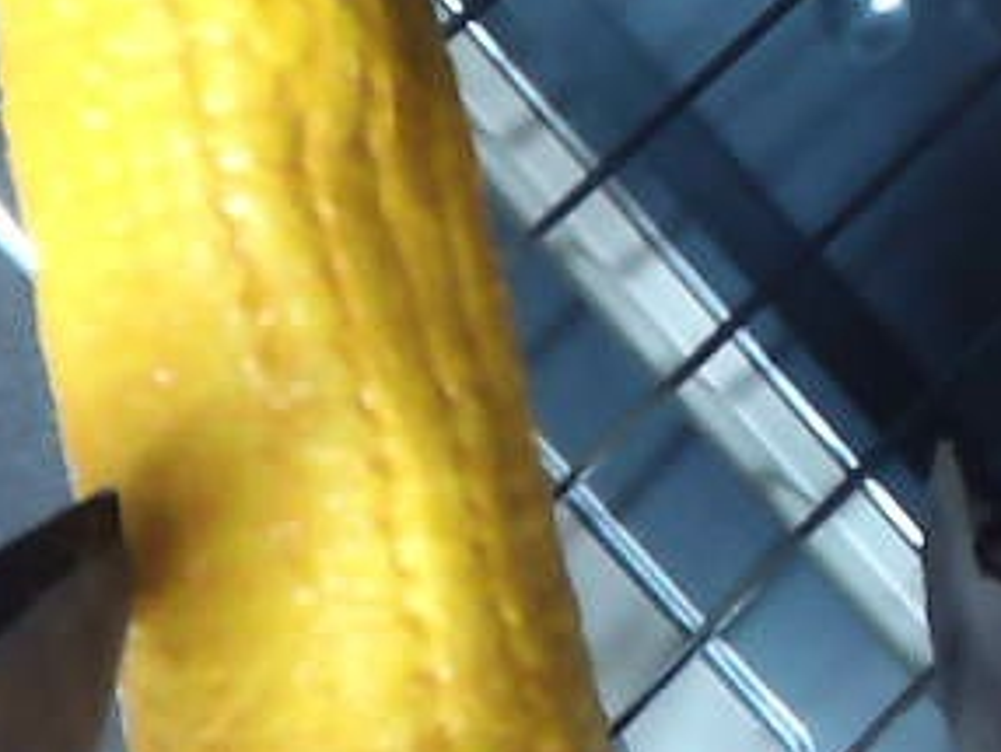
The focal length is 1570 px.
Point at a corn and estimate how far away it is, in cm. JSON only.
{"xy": [285, 456], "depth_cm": 11.7}
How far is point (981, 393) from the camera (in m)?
0.273
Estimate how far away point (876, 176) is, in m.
0.271
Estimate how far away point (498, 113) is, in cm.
25.7
